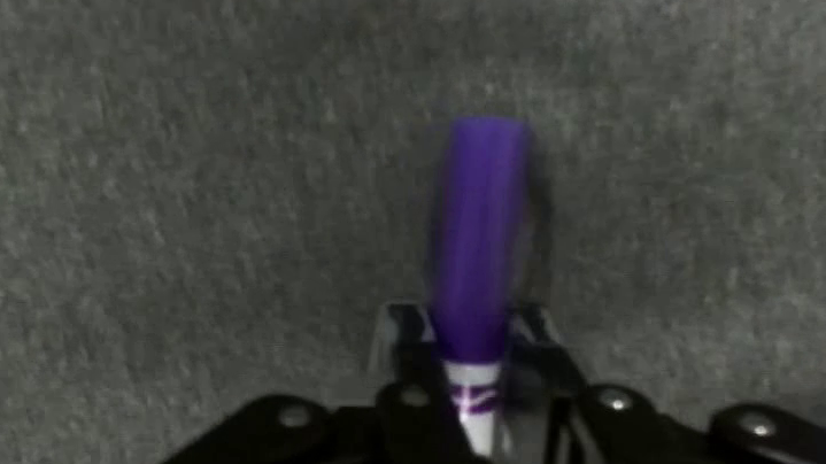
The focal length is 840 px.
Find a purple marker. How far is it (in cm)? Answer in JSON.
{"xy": [484, 210], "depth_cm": 15.4}
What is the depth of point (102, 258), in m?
0.168
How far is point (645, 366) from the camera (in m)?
0.175
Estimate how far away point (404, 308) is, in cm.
16.4
